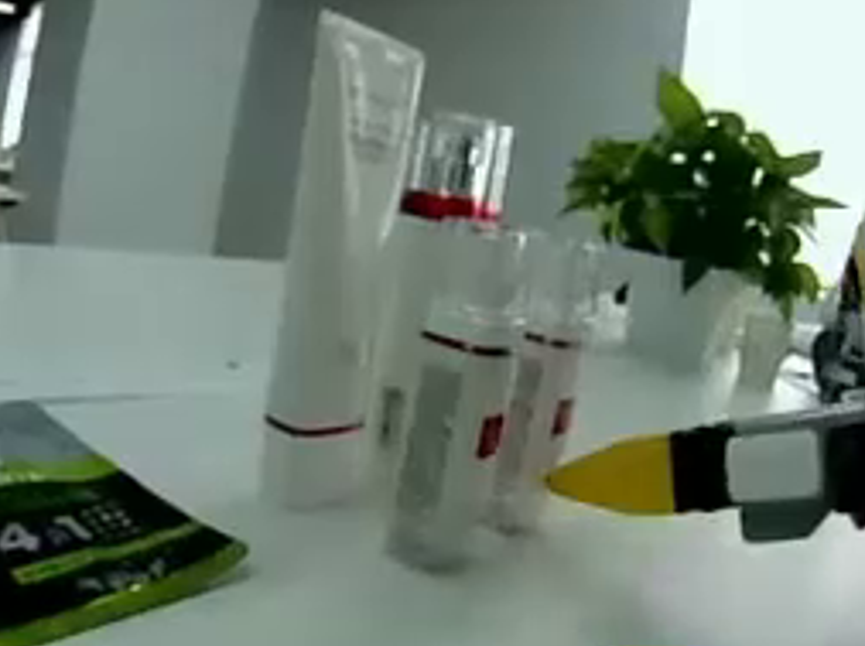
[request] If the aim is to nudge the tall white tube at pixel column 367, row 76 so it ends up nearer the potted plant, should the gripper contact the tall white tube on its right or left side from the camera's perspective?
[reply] left
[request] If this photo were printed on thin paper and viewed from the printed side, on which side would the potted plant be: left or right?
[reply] right
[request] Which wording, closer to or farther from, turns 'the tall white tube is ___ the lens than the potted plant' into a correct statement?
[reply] closer to
